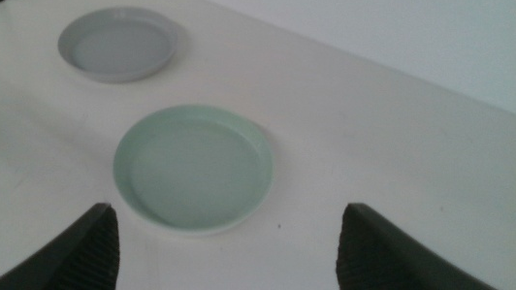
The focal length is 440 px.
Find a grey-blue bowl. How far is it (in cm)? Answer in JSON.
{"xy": [116, 43], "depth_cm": 70.8}
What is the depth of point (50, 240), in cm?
45.9
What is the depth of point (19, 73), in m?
0.657
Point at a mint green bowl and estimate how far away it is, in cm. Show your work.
Pixel: (193, 166)
Endpoints: (113, 167), (272, 167)
Apparent span = 272 - 113 = 159 px
True span ≈ 18.5 cm
Depth = focal length * true span / apparent span = 440 * 18.5 / 159 = 51.2 cm
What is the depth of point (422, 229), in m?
0.467
